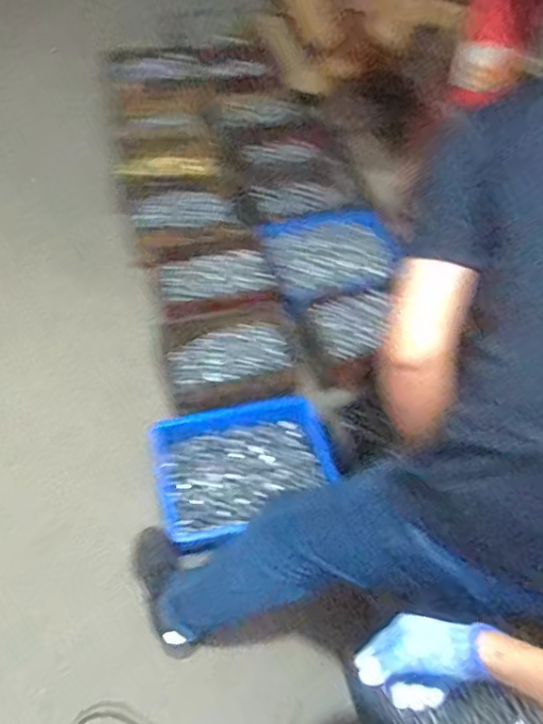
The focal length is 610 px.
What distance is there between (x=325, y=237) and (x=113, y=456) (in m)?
0.978

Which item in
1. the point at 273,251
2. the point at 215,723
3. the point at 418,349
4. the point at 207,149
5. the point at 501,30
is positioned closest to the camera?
the point at 418,349

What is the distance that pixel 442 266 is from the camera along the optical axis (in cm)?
78.4

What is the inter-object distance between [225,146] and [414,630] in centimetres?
203.0

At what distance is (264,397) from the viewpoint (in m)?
1.721

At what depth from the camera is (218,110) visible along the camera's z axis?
2.672 meters

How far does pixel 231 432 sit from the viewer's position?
1.560m

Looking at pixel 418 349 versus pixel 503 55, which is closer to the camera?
pixel 418 349

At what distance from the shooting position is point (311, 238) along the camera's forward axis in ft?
6.545

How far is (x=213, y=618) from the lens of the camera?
124.1cm

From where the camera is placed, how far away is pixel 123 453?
1.680 metres

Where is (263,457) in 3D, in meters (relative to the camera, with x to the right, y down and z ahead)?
(-0.026, 0.239, 1.530)

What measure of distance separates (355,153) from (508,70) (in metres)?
0.983

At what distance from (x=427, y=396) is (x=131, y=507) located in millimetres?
1063

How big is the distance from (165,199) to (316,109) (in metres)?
0.981

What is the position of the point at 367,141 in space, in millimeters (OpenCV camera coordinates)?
(373, -878, 2430)

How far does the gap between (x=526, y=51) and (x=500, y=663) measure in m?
1.387

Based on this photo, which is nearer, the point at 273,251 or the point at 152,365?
the point at 152,365

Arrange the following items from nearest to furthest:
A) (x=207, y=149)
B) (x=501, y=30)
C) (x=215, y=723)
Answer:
(x=215, y=723)
(x=501, y=30)
(x=207, y=149)

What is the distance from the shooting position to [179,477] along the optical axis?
4.775 ft

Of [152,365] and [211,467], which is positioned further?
[152,365]

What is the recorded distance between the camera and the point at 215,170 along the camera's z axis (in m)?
2.251

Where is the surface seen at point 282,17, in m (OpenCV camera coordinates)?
(0.040, -1.466, 2.566)
